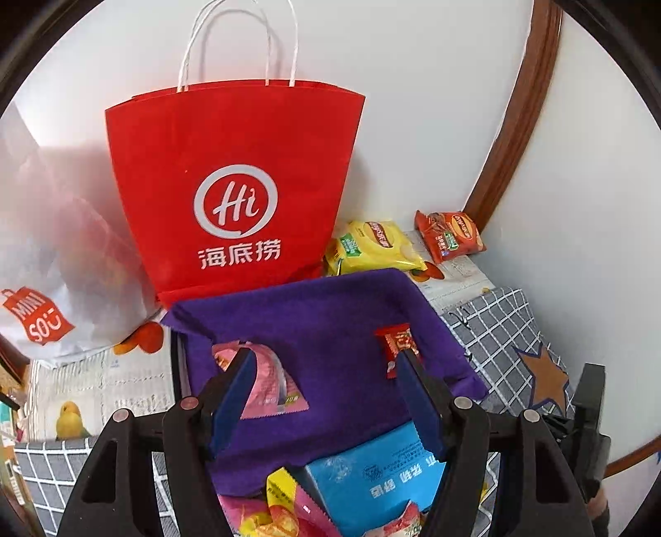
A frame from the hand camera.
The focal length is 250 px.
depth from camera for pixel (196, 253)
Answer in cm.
Around 24.8 centimetres.
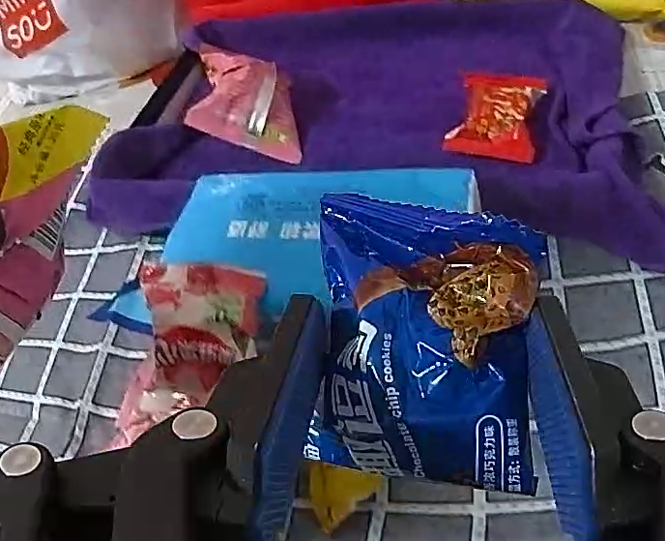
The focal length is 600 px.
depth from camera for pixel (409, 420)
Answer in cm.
Around 11.4 centimetres.
